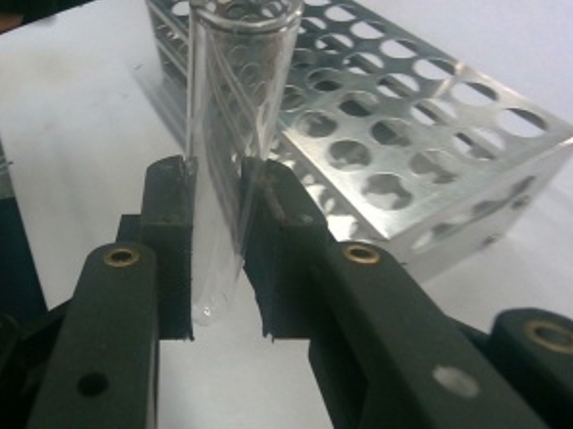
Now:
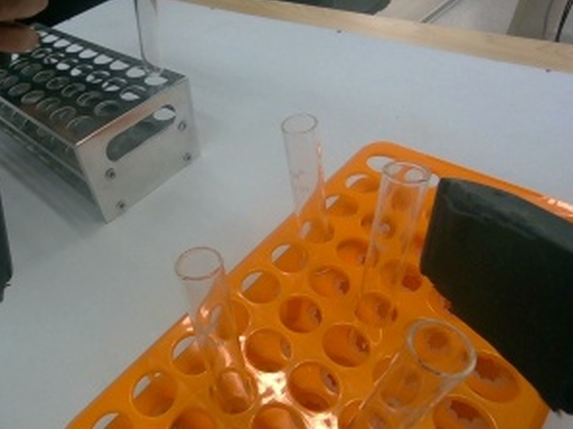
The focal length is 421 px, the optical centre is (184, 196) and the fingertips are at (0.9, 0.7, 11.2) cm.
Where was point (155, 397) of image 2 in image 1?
out of view
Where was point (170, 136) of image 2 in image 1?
[497, 216]
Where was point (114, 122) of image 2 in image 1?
[452, 204]
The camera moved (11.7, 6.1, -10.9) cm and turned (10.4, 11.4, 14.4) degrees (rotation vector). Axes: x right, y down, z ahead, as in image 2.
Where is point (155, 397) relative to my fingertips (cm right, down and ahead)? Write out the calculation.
Match in image 1: out of view, so can't triangulate
Depth by eye: about 17.7 cm
Right of the camera = (x - centre x) * depth / focal length = (155 - 184) * 17.7 / 421 = -1.2 cm
Down from the camera = (y - centre y) * depth / focal length = (397 - 196) * 17.7 / 421 = 8.5 cm
From the fingertips = (right, down, depth) - fingertips = (-1.2, 8.5, 17.7) - (0.9, 0.7, 11.2) = (-2.1, 7.8, 6.5) cm
Between the fingers? no
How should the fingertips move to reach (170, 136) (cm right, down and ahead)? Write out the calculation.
Match in image 1: (497, 216)
Lens distortion: small
Corrected for the turn = (497, 216) rotated by (-10.4, -11.4, -14.4) degrees = (390, 225)
Disparity in x = 390 - 170 = 220 px
Pixels from centre = 390 - 184 = 206 px
Depth = (focal length * move right - pixels from centre * move ahead) / disparity = (421 * 11.7 - 206 * (-10.9)) / 220 = (4925.7 - (-2245.4)) / 220 = 7171.1 / 220 = 32.6 cm
Right of the camera = (x - centre x) * depth / focal length = (170 - 184) * 32.6 / 421 = -1.1 cm
Down from the camera = (y - centre y) * depth / focal length = (136 - 196) * 32.6 / 421 = -4.6 cm
From the fingertips = (right, down, depth) - fingertips = (-1.1, -4.6, 32.6) - (0.9, 0.7, 11.2) = (-2.0, -5.3, 21.4) cm
Between the fingers? no
